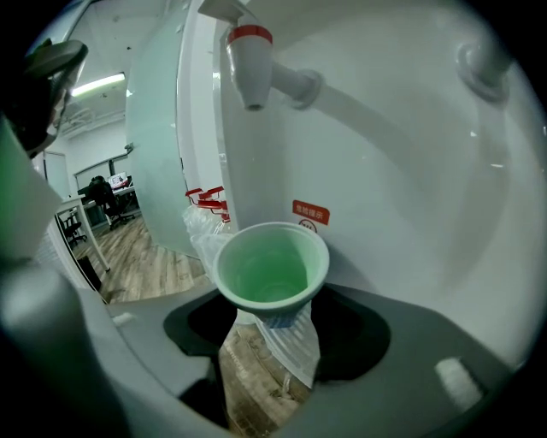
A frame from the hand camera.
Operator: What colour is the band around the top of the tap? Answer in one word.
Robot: Red
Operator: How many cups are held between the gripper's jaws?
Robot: There is one cup between the jaws.
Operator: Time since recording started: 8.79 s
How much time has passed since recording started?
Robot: 8.79 s
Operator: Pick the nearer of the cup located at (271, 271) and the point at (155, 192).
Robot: cup located at (271, 271)
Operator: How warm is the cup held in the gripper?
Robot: I can't tell the cup's temperature from a photo.
